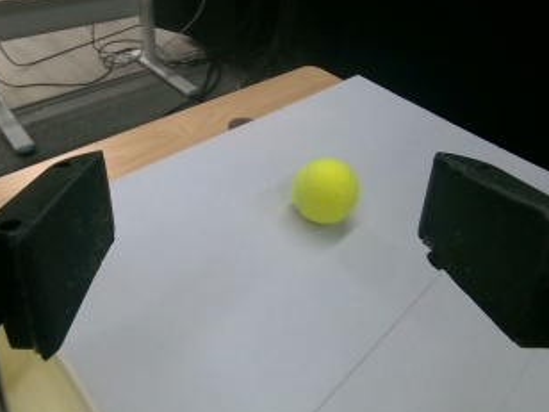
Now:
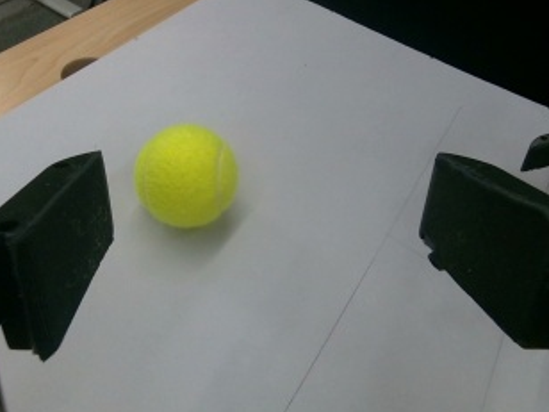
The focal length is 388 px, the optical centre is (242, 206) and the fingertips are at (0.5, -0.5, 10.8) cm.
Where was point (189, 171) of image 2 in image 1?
[334, 182]
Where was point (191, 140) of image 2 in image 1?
[337, 165]
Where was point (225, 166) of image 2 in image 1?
[355, 185]
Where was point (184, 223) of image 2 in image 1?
[321, 219]
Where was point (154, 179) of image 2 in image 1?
[311, 184]
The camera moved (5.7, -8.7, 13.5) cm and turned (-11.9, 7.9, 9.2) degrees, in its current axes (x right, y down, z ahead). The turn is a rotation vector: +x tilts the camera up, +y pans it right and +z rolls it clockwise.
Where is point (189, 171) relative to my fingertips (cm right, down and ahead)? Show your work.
Match in image 1: (334, 182)
Lens distortion: small
With the camera's turn undone = (334, 182) rotated by (11.9, -7.9, -9.2) degrees = (270, 90)
Disparity in x = 270 − 189 = 81 px
Pixels from centre = 270 − 242 = 28 px
Depth = (focal length × move right − pixels from centre × move ahead) / disparity = (388 × 5.7 − 28 × 13.5) / 81 = (2211.6 − 378) / 81 = 1833.6 / 81 = 22.6 cm
Right of the camera = (x − centre x) × depth / focal length = (189 − 242) × 22.6 / 388 = -3.1 cm
Down from the camera = (y − centre y) × depth / focal length = (171 − 206) × 22.6 / 388 = -2.0 cm
From the fingertips = (right, down, depth) − fingertips = (-3.1, -2.0, 22.6) − (0.5, -0.5, 10.8) = (-3.6, -1.5, 11.8) cm
Between the fingers? no
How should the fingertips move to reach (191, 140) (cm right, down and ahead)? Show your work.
Match in image 1: (337, 165)
Lens distortion: small
With the camera's turn undone = (337, 165) rotated by (11.9, -7.9, -9.2) degrees = (271, 72)
Disparity in x = 271 − 191 = 80 px
Pixels from centre = 271 − 242 = 29 px
Depth = (focal length × move right − pixels from centre × move ahead) / disparity = (388 × 5.7 − 29 × 13.5) / 80 = (2211.6 − 391.5) / 80 = 1820.1 / 80 = 22.8 cm
Right of the camera = (x − centre x) × depth / focal length = (191 − 242) × 22.8 / 388 = -3.0 cm
Down from the camera = (y − centre y) × depth / focal length = (140 − 206) × 22.8 / 388 = -3.9 cm
From the fingertips = (right, down, depth) − fingertips = (-3.0, -3.9, 22.8) − (0.5, -0.5, 10.8) = (-3.5, -3.4, 12.0) cm
Between the fingers? no
